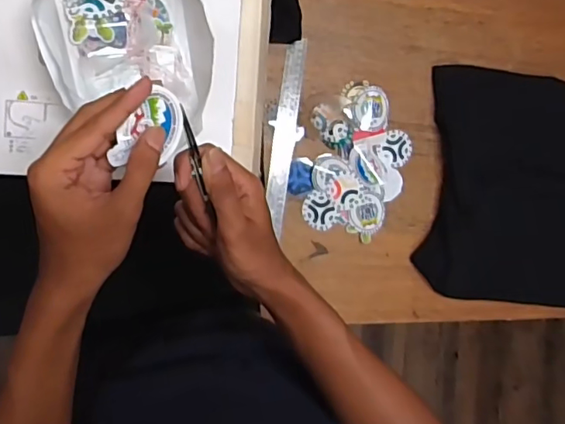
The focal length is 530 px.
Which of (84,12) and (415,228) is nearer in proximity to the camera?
(84,12)

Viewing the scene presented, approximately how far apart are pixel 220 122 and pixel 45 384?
0.980 ft

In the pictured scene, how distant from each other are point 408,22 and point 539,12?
0.715ft

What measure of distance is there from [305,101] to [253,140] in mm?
208

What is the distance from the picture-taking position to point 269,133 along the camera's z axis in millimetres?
737

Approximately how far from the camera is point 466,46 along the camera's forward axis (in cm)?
79.2

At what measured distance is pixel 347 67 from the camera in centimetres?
75.8

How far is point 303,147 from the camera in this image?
29.56 inches

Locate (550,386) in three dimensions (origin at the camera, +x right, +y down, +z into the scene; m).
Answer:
(0.928, 0.600, 1.885)

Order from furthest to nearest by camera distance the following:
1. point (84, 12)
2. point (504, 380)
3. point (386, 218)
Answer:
point (504, 380), point (386, 218), point (84, 12)

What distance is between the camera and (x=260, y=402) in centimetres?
43.0

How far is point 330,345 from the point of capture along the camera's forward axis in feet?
1.48

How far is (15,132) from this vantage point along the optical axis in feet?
1.65

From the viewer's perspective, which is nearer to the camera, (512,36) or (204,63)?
(204,63)

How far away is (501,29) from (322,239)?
0.42 meters

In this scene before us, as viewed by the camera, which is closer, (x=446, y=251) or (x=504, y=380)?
(x=446, y=251)

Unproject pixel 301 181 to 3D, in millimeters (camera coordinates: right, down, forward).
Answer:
(26, -45, 752)

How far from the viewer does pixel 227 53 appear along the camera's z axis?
54.3 cm

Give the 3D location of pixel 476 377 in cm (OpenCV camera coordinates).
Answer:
(62.5, 53.3, 175.0)

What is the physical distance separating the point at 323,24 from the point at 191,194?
43.4 centimetres

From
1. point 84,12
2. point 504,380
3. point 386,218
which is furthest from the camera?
point 504,380

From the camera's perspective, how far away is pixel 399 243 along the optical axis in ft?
2.62

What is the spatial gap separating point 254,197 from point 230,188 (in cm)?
2.6
